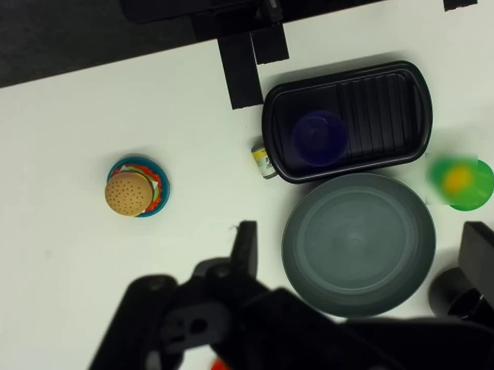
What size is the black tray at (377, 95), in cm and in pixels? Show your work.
Real size: about 26.1 cm
Edge pixels: (263, 139), (431, 106)
Size in pixels = sqrt((431 - 263)^2 + (139 - 106)^2) = 171 px
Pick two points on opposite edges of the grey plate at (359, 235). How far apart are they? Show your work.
Real size: about 25.2 cm
Edge pixels: (282, 245), (435, 245)
Size in pixels = 435 - 282 = 153 px
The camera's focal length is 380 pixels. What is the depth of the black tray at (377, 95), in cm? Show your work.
Depth = focal length * real size / size in pixels = 380 * 26.1 / 171 = 58.0 cm
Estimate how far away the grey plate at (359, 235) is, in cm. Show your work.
Depth = focal length * real size / size in pixels = 380 * 25.2 / 153 = 62.6 cm
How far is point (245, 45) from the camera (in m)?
0.58
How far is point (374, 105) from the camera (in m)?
0.59
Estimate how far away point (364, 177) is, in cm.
59.6
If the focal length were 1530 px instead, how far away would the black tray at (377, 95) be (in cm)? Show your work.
Depth = focal length * real size / size in pixels = 1530 * 26.1 / 171 = 233.5 cm
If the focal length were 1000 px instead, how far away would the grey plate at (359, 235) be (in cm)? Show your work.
Depth = focal length * real size / size in pixels = 1000 * 25.2 / 153 = 164.7 cm
